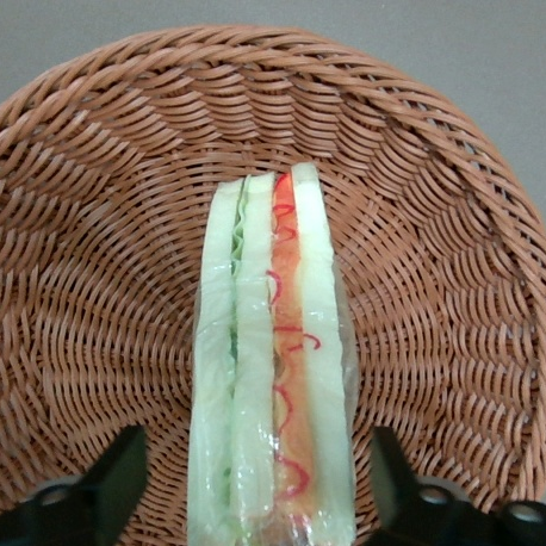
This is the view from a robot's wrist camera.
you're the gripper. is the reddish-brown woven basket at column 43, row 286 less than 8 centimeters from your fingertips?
No.
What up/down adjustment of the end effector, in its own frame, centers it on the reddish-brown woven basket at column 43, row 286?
Up by 4.3 centimeters.
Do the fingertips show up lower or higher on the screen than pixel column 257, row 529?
Higher.
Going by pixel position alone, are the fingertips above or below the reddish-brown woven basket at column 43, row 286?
Below.
